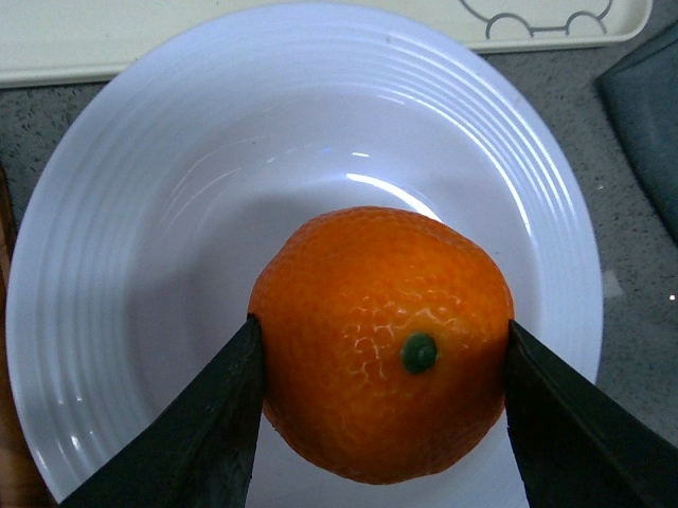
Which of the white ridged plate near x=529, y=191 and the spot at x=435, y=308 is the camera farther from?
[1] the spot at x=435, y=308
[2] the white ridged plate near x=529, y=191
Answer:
2
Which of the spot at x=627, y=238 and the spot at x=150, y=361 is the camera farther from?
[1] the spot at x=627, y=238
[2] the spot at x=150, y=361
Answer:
1
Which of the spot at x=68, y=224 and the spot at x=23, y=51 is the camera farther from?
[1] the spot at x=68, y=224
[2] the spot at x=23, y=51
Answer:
2
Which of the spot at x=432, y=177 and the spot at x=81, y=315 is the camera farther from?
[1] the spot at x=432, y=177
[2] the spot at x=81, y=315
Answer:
1
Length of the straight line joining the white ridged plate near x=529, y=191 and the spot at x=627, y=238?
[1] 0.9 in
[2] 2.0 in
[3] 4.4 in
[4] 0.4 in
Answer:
3
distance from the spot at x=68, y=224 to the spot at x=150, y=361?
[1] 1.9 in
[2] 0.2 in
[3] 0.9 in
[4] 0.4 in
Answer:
1
